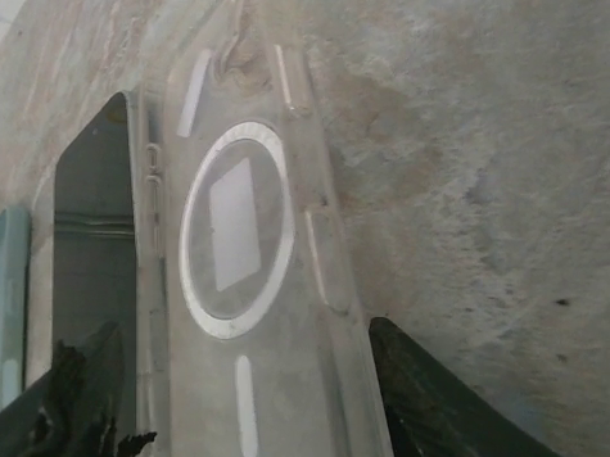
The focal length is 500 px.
Query: If the camera had to dodge the phone, which way should it dodge, right or left?
[1] right [2] left
Result: 1
Query: If a vertical line through the gripper splits the frame and I delete the piece lacking the phone, is it the left or right piece that gets deleted?
[1] left [2] right
Result: 2
